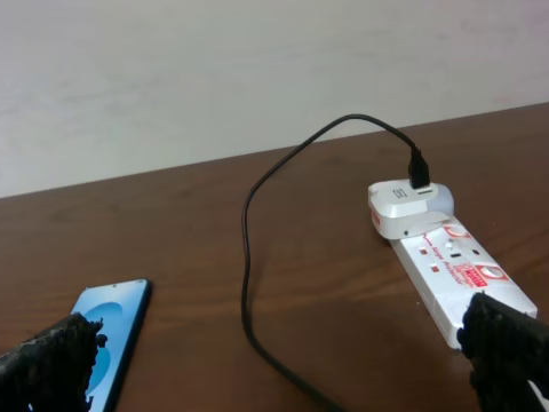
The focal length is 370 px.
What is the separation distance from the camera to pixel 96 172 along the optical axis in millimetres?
606

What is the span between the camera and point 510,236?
0.354m

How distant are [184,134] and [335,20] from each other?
0.915ft

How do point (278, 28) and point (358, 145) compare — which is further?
point (358, 145)

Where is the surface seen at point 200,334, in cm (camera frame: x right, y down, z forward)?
(-6.3, 10.9, 31.3)

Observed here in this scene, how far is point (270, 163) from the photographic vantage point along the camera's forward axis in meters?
0.568

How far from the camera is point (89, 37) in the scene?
503 millimetres

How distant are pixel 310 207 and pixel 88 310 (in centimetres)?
26.2

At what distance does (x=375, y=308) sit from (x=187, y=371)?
0.159 m

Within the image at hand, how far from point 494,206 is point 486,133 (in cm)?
19.0

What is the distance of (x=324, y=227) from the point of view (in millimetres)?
412

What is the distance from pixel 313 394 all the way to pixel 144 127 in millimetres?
466

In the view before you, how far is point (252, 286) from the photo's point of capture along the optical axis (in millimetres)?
354

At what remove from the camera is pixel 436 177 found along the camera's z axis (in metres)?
0.460

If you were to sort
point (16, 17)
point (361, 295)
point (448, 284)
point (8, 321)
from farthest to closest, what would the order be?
point (16, 17)
point (8, 321)
point (361, 295)
point (448, 284)

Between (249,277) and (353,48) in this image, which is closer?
(249,277)

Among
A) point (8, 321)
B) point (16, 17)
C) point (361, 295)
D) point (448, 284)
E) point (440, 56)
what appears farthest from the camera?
point (440, 56)

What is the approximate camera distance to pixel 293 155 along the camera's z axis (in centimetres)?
56.7

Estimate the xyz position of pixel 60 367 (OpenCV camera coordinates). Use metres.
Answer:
(-0.047, 0.036, 0.080)

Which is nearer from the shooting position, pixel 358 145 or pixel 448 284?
pixel 448 284

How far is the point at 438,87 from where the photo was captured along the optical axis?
0.580m

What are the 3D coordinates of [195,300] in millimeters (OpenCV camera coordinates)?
(-75, 89, 349)

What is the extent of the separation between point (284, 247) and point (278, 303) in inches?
3.04
